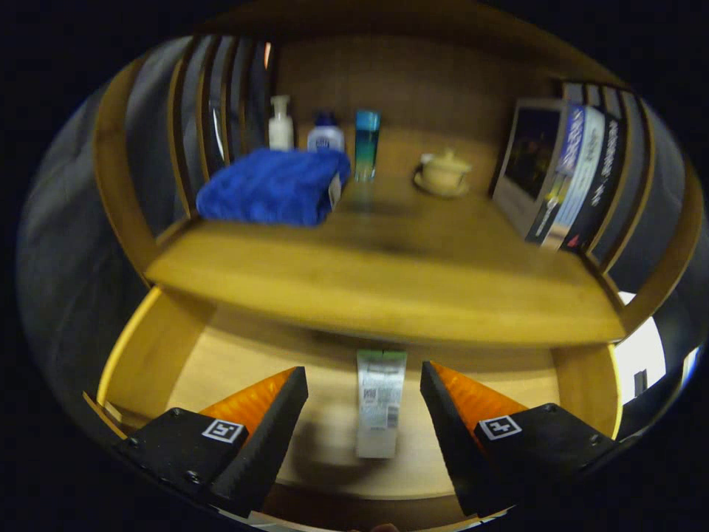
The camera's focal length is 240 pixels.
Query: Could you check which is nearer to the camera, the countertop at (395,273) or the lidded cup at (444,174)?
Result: It's the countertop.
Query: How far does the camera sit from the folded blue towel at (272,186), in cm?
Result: Somewhere near 26.1 cm.
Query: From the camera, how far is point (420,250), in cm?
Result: That's 25.8 cm.
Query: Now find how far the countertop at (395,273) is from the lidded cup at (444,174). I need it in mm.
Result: Somewhere around 232 mm.
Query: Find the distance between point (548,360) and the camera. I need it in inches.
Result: It's about 9.3 in away.
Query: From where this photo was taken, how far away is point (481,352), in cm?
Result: It's about 25.3 cm away.
